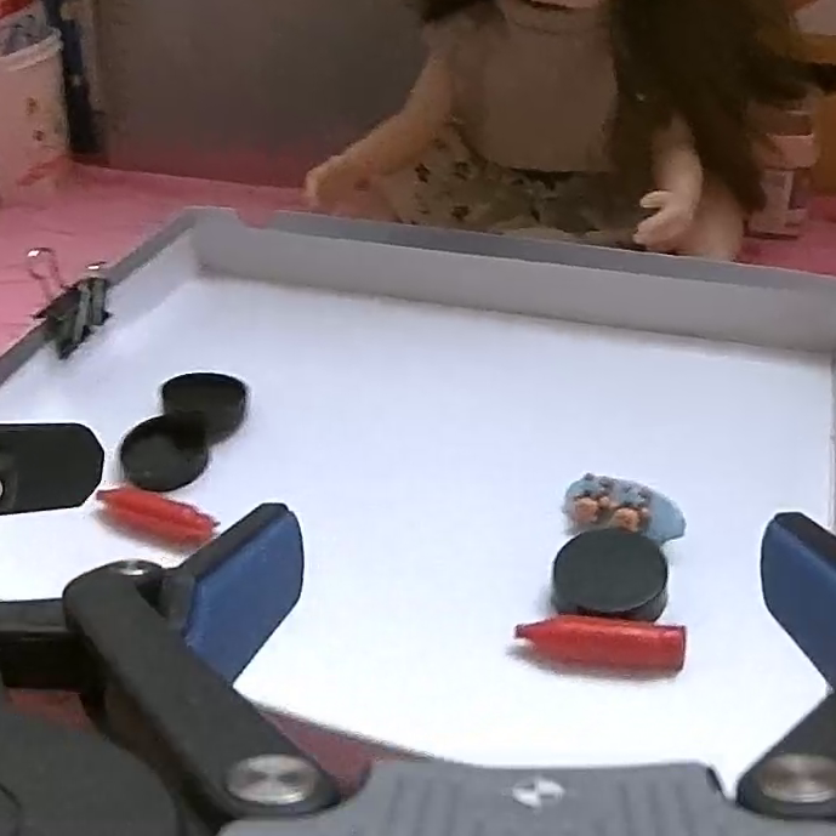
Were the wrist camera rolled upside down about its lens axis, would the black disc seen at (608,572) show up to the left or right of the black binder clip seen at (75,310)?
left
Ranking the objects by how close they appear to the image's bottom edge, closest first, does the black binder clip rank above the doll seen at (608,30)?
yes
Were the wrist camera rolled upside down about its lens axis, would the black binder clip show up to the right or left of the black disc?
right
Were the two exactly the same model, which would appear tinier in this gripper's view, the doll or the black disc?
the doll
